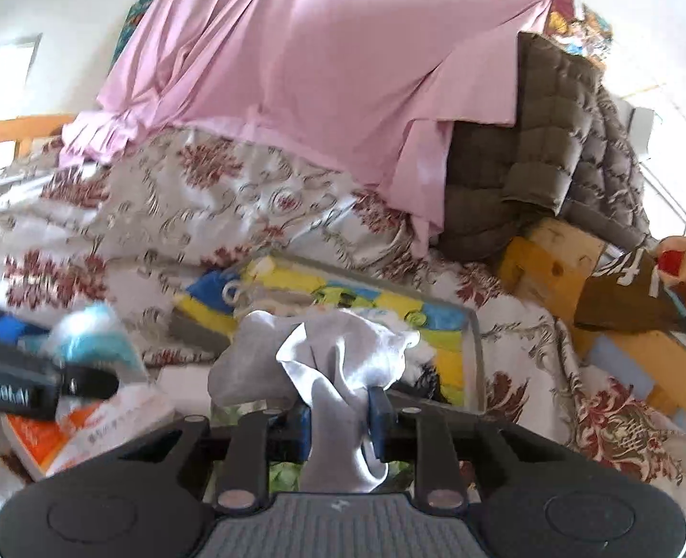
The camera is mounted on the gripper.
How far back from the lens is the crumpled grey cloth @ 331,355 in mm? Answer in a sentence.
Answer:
From where the picture was taken, the crumpled grey cloth @ 331,355 is about 133mm away.
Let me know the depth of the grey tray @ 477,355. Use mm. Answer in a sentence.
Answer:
The camera depth at the grey tray @ 477,355 is 423mm.
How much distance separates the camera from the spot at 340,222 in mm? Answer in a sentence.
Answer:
In this image, the depth of the spot at 340,222 is roughly 665mm.
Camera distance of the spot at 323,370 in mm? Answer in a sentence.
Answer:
The spot at 323,370 is at a depth of 129mm.
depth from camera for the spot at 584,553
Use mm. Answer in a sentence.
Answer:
From where the picture was taken, the spot at 584,553 is about 31mm away.
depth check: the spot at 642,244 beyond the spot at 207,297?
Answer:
Yep
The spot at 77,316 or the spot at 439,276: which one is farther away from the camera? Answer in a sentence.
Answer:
Of the two, the spot at 77,316 and the spot at 439,276, the farther is the spot at 439,276.
